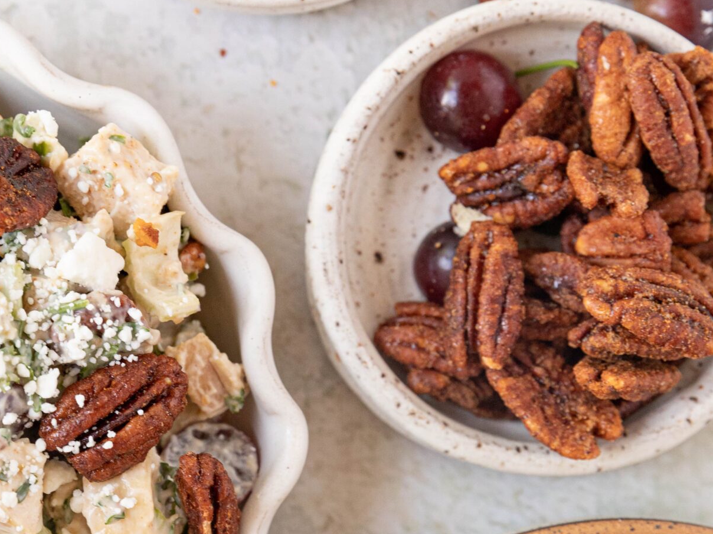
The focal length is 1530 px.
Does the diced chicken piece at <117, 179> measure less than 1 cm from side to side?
no

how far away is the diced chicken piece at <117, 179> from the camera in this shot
30.0 cm

